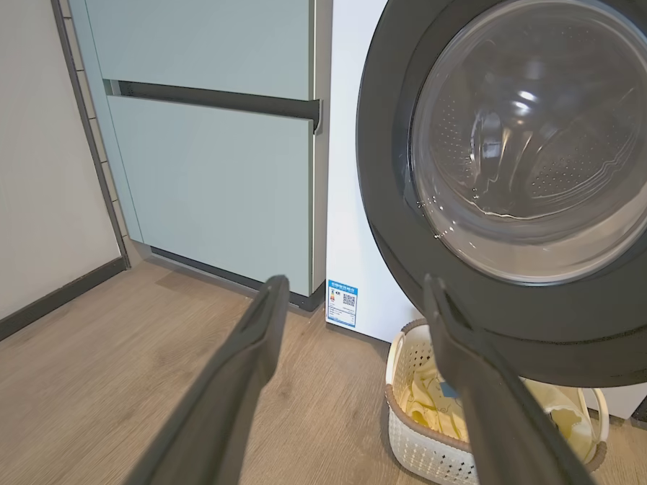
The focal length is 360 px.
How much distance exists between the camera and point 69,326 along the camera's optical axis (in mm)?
870

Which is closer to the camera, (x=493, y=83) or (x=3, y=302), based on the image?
(x=493, y=83)

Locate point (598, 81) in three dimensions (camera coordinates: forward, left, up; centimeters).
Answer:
(37.3, -32.4, 19.1)

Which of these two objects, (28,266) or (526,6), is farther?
(28,266)

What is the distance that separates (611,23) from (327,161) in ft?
1.404

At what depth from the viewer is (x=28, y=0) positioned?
26.17 inches

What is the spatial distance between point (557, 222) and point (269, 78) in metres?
0.490

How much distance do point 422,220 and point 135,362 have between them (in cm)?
66.1

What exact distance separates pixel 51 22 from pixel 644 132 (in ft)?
3.375

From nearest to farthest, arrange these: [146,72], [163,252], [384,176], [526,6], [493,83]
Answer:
[526,6], [493,83], [384,176], [146,72], [163,252]

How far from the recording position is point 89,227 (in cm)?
93.1

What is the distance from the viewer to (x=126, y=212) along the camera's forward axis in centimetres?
95.9

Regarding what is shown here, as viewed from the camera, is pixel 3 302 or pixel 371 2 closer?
pixel 371 2

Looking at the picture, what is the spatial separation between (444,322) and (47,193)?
0.988m

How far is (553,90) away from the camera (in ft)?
1.335

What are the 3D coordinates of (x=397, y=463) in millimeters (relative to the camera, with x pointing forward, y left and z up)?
(547, -115, -347)

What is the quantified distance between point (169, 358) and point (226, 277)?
23.3cm

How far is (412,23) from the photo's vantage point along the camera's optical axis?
1.376 ft

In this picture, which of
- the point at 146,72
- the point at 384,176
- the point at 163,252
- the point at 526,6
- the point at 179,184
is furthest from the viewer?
the point at 163,252

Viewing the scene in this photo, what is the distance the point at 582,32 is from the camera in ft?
1.177

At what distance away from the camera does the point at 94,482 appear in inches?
22.30

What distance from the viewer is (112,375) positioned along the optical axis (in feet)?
2.450

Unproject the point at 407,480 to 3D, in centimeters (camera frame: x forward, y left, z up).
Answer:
(52.7, -12.6, -36.1)
